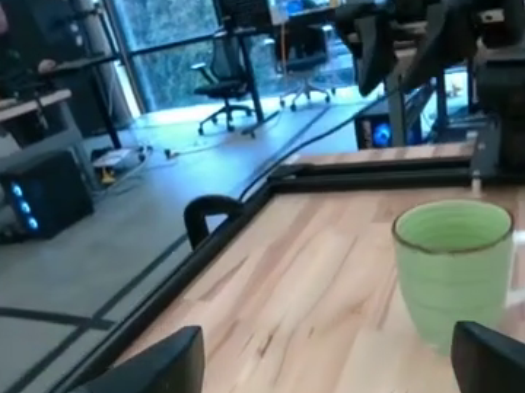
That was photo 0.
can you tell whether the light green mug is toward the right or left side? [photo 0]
right
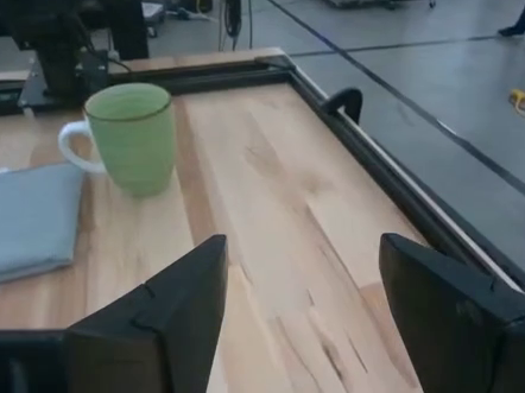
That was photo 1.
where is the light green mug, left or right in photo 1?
left
